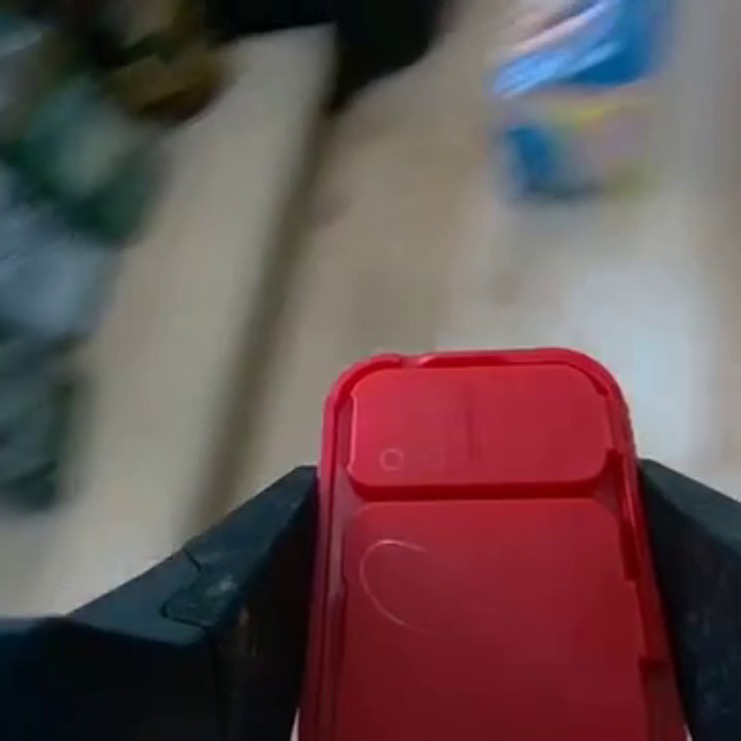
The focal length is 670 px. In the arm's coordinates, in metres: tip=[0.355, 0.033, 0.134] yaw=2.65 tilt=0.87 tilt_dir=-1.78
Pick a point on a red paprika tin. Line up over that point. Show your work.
Red paprika tin: pixel (480, 540)
Going straight down, the gripper lands at: (469, 491)
Error right in the image ≈ 0.005 m
Error up in the image ≈ -0.013 m
Image right, in the arm's axes = (cos(yaw), sin(yaw)) = (cos(2.65), sin(2.65)) = (-0.882, 0.472)
Image up, in the arm's axes = (-sin(yaw), cos(yaw)) = (-0.472, -0.882)
Move = error right × image right + error up × image up = 0.005 × (-0.882, 0.472) + (-0.013) × (-0.472, -0.882) = (0.002, 0.014) m
New position = tip + move = (0.355, 0.033) + (0.002, 0.014) = (0.357, 0.047) m
Distance to move = √(0.002² + 0.014²) = 0.014 m
Already lined up (within 0.02 m)? 0.014 < 0.02, so yes
